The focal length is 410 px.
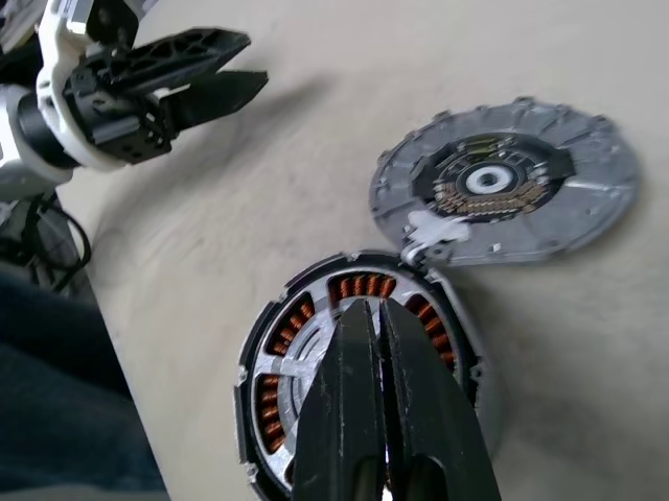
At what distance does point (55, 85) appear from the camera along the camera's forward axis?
23.8 cm

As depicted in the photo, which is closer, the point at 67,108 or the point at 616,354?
the point at 616,354

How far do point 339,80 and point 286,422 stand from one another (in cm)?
19.7

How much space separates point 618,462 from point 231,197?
0.21m

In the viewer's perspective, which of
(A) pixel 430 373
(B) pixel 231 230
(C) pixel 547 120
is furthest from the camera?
(B) pixel 231 230

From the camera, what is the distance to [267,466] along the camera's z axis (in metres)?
0.12

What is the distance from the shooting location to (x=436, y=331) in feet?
0.41

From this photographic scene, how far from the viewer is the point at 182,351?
20.7 cm

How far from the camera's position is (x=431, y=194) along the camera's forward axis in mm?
156

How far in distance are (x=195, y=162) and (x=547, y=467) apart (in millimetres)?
258

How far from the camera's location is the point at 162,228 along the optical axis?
0.27m

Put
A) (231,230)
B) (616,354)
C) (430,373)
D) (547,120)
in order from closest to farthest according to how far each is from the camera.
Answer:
(430,373) < (616,354) < (547,120) < (231,230)

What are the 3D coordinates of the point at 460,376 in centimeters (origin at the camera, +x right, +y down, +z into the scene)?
(3.6, 3.5, 11.4)

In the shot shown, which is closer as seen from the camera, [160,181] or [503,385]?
[503,385]

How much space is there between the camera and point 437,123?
0.578 feet

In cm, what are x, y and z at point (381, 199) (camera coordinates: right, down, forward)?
(2.0, -2.0, 16.3)

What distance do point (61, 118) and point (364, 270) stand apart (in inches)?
8.58

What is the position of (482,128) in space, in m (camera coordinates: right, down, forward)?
(0.061, -0.049, 0.165)

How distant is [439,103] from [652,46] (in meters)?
0.08

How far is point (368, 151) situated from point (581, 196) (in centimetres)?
10.0

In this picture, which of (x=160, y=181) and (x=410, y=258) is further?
(x=160, y=181)

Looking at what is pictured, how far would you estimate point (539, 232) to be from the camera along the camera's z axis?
132 millimetres

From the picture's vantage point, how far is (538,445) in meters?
0.11
